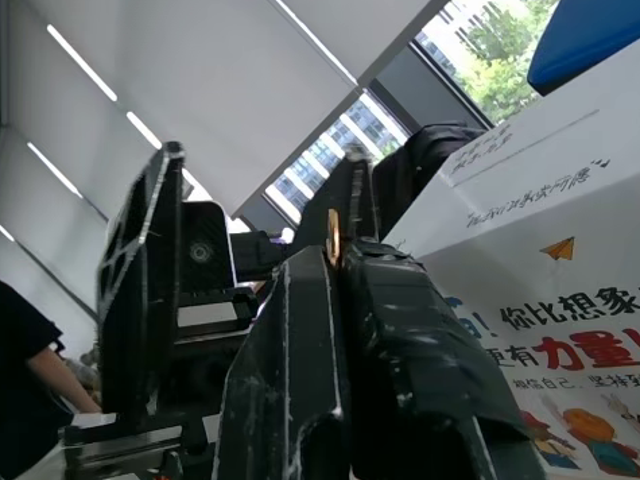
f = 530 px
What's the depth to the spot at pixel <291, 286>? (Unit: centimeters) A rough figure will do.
7 cm
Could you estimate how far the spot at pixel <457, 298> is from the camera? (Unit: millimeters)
241 mm
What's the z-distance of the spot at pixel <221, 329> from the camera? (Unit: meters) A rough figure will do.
0.15 m
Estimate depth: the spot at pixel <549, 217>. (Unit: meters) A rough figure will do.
0.18 m
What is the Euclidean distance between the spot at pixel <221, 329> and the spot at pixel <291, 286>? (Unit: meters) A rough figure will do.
0.08 m
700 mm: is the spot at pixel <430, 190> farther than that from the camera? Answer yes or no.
No
